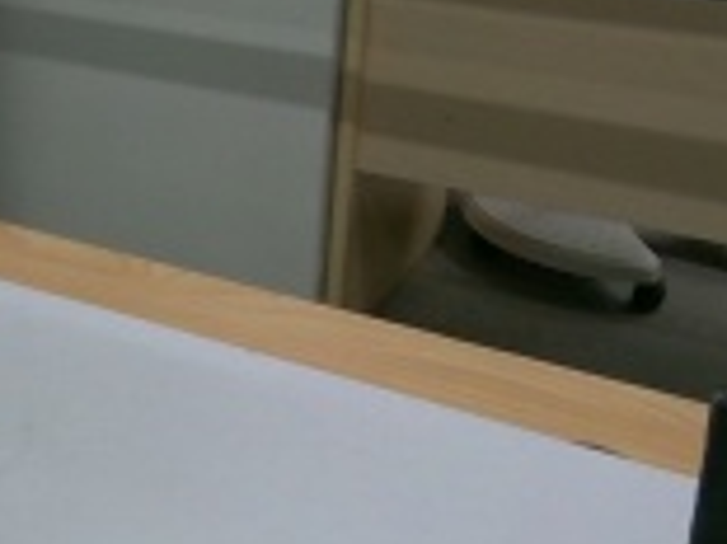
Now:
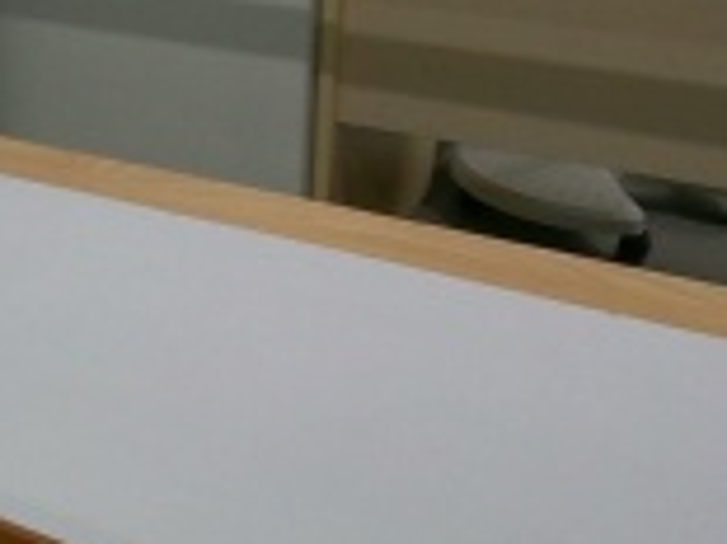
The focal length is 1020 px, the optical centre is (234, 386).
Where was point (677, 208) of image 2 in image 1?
[693, 255]
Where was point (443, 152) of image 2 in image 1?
[455, 195]
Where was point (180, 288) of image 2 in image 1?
[267, 453]
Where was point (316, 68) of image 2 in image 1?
[336, 116]
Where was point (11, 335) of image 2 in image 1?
[93, 517]
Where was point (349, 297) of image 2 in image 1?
[449, 467]
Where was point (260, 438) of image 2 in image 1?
out of view
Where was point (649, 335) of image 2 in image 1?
out of view
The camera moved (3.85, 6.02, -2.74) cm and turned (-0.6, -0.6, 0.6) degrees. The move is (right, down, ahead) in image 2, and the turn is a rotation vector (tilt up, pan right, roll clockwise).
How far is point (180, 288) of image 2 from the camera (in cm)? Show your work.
In image 1: (267, 453)
Lens distortion: small
Without the rotation = (267, 453) rotated by (0.6, 0.6, -0.6) degrees = (278, 442)
Shift in y = 442 − 288 = 154 px
Pixels from centre = 442 − 386 = 56 px
Depth = (focal length × move down − pixels from centre × move ahead) ÷ shift = (1020 × 6.02 − 56 × (-2.74)) ÷ 154 = (6140.4 − (-153.44)) ÷ 154 = 6293.84 ÷ 154 = 40.9 cm
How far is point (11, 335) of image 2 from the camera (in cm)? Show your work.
In image 1: (93, 517)
Lens distortion: small
Without the rotation = (93, 517) rotated by (0.6, 0.6, -0.6) degrees = (105, 507)
Shift in y = 507 − 335 = 172 px
Pixels from centre = 507 − 386 = 121 px
Depth = (focal length × move down − pixels from centre × move ahead) ÷ shift = (1020 × 6.02 − 121 × (-2.74)) ÷ 172 = (6140.4 − (-331.54)) ÷ 172 = 6471.94 ÷ 172 = 37.6 cm
